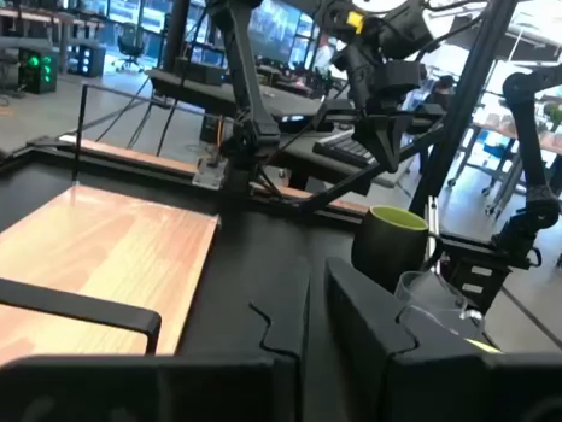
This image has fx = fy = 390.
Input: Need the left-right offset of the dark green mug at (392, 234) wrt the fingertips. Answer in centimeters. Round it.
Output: right: 14 cm
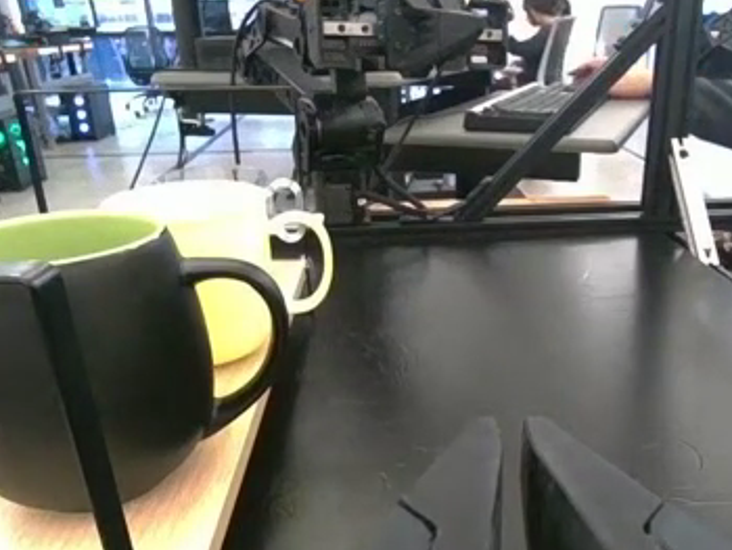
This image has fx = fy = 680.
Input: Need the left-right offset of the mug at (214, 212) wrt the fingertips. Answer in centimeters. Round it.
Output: left: 14 cm
